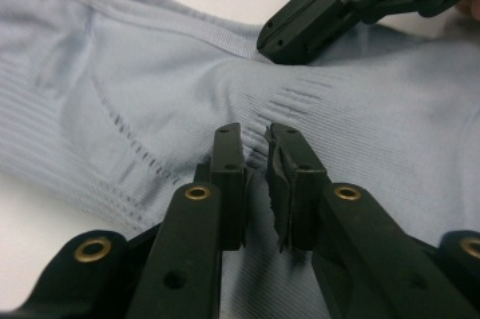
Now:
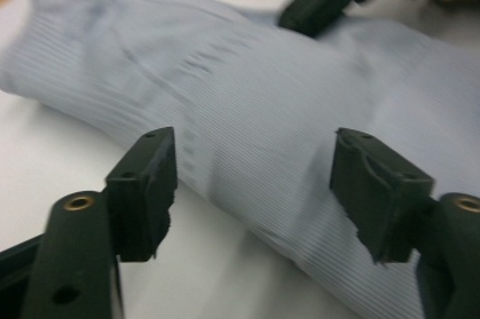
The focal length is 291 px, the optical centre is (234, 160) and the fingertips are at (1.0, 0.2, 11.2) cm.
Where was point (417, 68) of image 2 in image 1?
out of view
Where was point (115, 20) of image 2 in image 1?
[94, 59]
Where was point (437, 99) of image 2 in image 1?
out of view
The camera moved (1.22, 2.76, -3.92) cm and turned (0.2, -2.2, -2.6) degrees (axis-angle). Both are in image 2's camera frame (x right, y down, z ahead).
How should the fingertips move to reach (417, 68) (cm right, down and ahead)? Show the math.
Match in image 1: out of view, so can't triangulate
Estimated depth ≈ 14.9 cm
Right of the camera = (x − centre x) × depth ÷ focal length = (417 − 234) × 14.9 ÷ 291 = 9.4 cm
Down from the camera = (y − centre y) × depth ÷ focal length = (68 − 160) × 14.9 ÷ 291 = -4.7 cm
From the fingertips = (right, down, depth) − fingertips = (9.4, -4.7, 14.9) − (1.0, 0.2, 11.2) = (8.4, -4.9, 3.7) cm
If I closed now, would that point be between the fingertips? no
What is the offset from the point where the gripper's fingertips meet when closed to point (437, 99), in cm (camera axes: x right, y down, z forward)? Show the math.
Match in image 1: out of view, so can't triangulate
Estimated depth ≈ 13.8 cm
Right of the camera ≈ 9.8 cm
Down from the camera ≈ -2.9 cm
From the fingertips = (right, down, depth) − fingertips = (9.8, -2.9, 13.8) − (1.0, 0.2, 11.2) = (8.8, -3.1, 2.6) cm
If I closed now, would that point be between the fingertips? no
